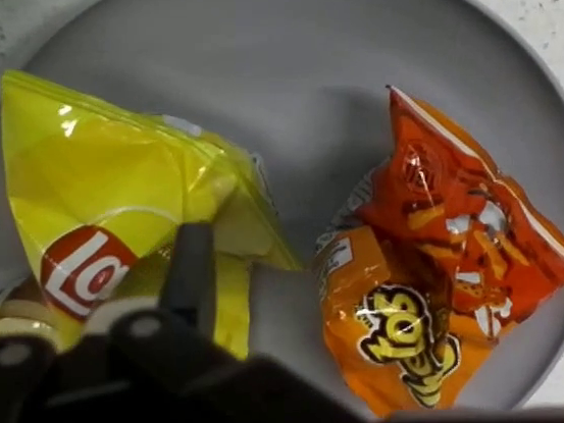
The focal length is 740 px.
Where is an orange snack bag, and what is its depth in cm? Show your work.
Pixel: (442, 255)
Opposite edges: (324, 344), (498, 168)
Apparent size = √((498 − 324)² + (344 − 168)²) = 247 px
Physical size ≈ 9.1 cm
Distance = focal length × physical size / apparent size = 740 × 9.1 / 247 = 27.3 cm
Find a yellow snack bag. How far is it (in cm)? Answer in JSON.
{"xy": [116, 173], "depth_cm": 23.9}
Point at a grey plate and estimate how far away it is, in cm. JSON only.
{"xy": [268, 10], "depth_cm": 28.4}
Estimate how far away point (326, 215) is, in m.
0.318
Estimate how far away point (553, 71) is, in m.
0.299
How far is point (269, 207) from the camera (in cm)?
26.3
